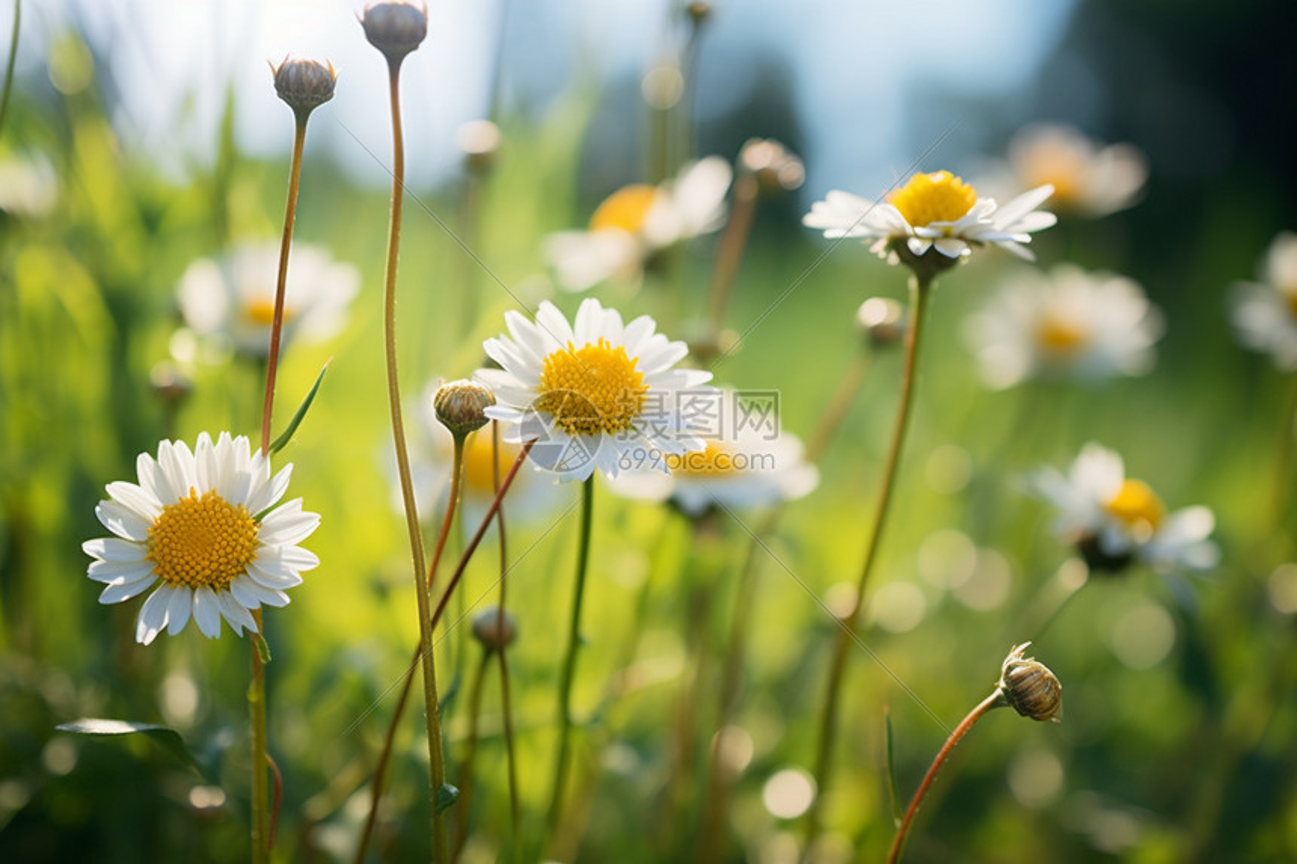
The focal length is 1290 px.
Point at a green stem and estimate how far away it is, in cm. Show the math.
Pixel: (869, 561)
Opposite edges: (806, 851), (928, 276)
Span in the image = √((928 − 806)² + (851 − 276)²) = 588 px
Physical span ≈ 9.2 cm
Depth = focal length × physical span / span in the image = 1290 × 9.2 / 588 = 20.2 cm
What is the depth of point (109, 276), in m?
0.28
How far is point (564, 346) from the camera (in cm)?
17.9
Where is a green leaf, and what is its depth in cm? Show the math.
Pixel: (145, 730)
Opposite edges: (56, 726), (211, 772)
Span in the image = √((211 − 56)² + (772 − 726)²) = 162 px
Physical span ≈ 2.0 cm
Depth = focal length × physical span / span in the image = 1290 × 2.0 / 162 = 15.9 cm
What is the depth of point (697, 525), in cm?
23.8
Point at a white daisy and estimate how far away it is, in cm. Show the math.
Pixel: (932, 219)
Opposite edges: (803, 219), (1056, 219)
Span in the image = 1056 − 803 = 253 px
Physical span ≈ 3.7 cm
Depth = focal length × physical span / span in the image = 1290 × 3.7 / 253 = 18.9 cm
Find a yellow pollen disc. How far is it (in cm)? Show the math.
Pixel: (202, 542)
Opposite edges: (148, 554), (255, 531)
Span in the image = √((255 − 148)² + (554 − 531)²) = 109 px
Physical span ≈ 1.4 cm
Depth = focal length × physical span / span in the image = 1290 × 1.4 / 109 = 16.6 cm
